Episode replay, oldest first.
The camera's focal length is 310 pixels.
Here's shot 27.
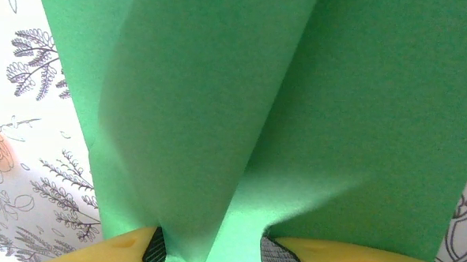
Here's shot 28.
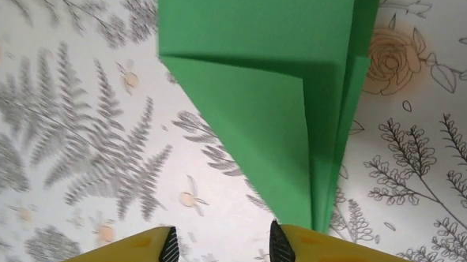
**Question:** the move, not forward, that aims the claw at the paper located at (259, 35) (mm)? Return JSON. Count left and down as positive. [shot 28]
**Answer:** {"left_mm": -17, "down_mm": -48}

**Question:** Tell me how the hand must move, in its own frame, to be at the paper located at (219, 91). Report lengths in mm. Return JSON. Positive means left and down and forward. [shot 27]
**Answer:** {"left_mm": 2, "down_mm": -48, "forward_mm": -2}

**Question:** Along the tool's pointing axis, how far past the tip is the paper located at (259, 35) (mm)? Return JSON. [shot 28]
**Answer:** {"answer_mm": 73}

